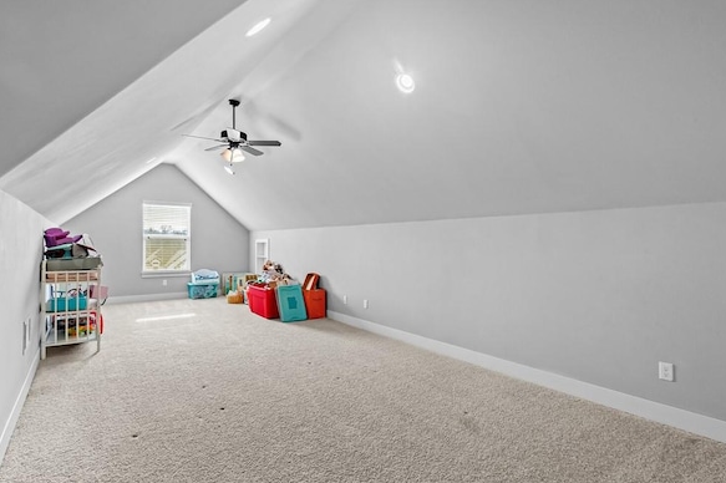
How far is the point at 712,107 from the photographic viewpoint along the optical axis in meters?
2.19

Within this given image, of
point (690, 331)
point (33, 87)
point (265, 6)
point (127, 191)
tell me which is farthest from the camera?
point (127, 191)

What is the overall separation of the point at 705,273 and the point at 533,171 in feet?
4.30

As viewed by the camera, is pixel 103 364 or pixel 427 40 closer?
pixel 427 40

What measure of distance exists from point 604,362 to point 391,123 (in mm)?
2660

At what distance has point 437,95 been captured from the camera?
121 inches

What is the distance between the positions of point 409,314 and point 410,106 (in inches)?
102

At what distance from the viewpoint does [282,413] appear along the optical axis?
9.26ft

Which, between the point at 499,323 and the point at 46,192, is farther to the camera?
the point at 499,323

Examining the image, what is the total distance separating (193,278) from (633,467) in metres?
8.04

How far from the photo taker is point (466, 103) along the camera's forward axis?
2.99 meters

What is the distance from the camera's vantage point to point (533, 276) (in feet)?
11.8

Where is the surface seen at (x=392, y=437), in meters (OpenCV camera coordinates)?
(0.19, 1.26, 2.49)

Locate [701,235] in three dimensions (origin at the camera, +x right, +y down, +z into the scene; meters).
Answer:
(2.26, -0.04, 2.66)

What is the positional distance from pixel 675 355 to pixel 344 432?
7.76 feet

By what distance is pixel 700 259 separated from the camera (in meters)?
2.66

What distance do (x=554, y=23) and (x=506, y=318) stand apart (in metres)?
2.55

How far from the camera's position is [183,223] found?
338 inches

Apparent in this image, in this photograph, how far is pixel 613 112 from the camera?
2488 millimetres

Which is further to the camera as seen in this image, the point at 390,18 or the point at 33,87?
the point at 390,18

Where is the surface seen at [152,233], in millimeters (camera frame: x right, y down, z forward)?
(-4485, -167, 8175)

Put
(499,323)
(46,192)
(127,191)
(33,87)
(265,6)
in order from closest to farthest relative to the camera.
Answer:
(33,87) → (265,6) → (46,192) → (499,323) → (127,191)

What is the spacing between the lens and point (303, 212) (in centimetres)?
640
